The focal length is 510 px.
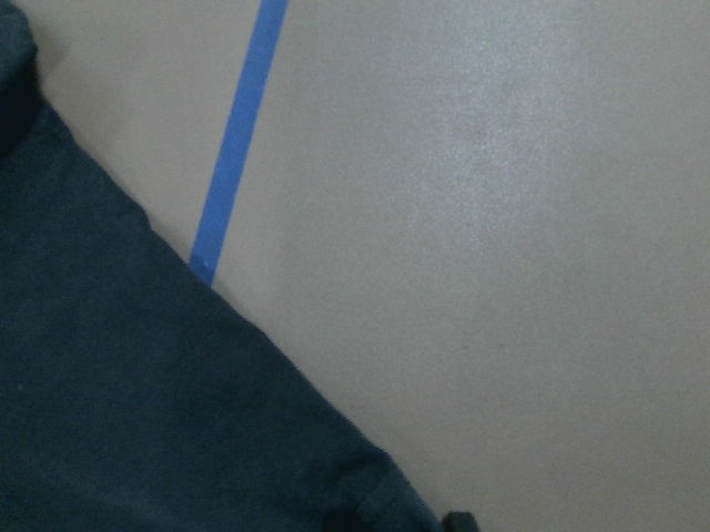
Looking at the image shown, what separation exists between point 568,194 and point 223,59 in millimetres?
132

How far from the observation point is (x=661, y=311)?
165 mm

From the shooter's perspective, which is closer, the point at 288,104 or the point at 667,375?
the point at 667,375

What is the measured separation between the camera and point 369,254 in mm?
172

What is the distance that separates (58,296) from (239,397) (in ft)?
0.233

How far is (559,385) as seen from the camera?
0.161 meters

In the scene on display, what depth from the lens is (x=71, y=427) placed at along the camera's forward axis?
0.161m

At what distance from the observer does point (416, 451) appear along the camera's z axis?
0.159 m

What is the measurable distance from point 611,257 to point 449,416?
2.93 inches

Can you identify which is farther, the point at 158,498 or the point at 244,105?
the point at 244,105

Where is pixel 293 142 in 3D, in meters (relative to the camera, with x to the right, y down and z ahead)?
(-0.022, -0.043, 0.181)

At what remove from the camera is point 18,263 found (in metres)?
0.173

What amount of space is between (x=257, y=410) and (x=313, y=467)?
0.078 feet

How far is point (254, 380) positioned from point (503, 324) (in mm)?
81

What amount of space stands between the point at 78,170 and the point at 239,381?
0.308ft

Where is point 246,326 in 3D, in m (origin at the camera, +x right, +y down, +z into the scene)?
(-0.035, 0.020, 0.165)

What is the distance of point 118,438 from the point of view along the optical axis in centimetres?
16.0

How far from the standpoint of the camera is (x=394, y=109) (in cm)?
18.2

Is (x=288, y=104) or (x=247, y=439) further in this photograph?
(x=288, y=104)

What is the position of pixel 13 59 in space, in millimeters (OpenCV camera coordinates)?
(-117, -70, 174)

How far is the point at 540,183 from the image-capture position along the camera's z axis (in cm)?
17.4
